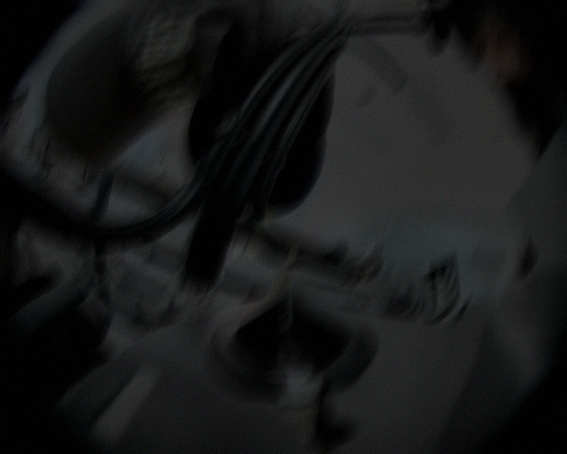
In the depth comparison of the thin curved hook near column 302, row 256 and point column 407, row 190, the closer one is the thin curved hook near column 302, row 256.
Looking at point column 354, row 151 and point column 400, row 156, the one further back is point column 354, row 151.
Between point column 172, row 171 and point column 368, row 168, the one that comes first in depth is point column 368, row 168.
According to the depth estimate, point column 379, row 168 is 2.85 m from the camera.
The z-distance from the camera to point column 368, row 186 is 3.15 m.
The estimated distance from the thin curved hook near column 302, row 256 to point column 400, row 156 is 3.96 m.
